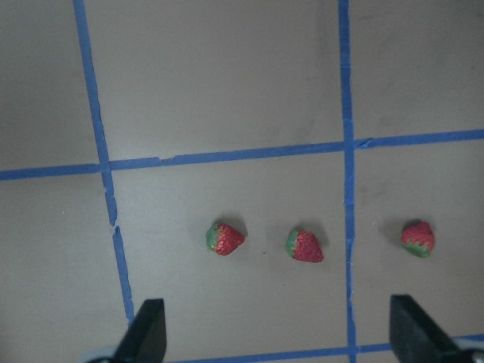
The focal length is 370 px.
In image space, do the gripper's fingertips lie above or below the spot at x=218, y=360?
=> above
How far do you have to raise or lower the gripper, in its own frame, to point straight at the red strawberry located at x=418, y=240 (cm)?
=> 3.0 centimeters down
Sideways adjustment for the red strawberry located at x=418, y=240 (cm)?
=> 15.5 centimeters to the right
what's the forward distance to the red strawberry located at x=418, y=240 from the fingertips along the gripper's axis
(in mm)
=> 204 millimeters
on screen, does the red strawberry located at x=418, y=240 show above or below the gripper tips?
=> above
